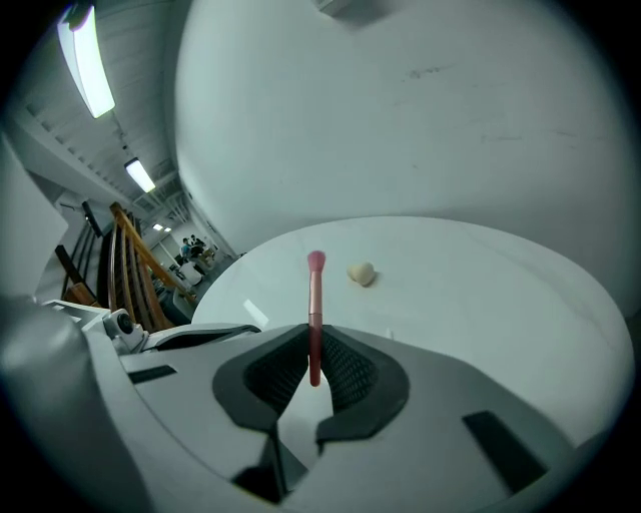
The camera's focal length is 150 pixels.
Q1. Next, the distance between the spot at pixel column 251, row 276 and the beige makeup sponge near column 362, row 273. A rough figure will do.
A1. about 16 in

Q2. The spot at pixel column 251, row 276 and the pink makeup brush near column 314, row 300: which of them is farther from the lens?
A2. the spot at pixel column 251, row 276

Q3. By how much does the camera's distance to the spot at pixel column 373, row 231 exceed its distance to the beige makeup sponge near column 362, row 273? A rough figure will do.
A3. about 5 in

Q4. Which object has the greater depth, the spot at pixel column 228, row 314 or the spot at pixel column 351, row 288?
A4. the spot at pixel column 228, row 314

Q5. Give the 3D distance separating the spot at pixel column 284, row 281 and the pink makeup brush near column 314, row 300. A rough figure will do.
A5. about 11 in

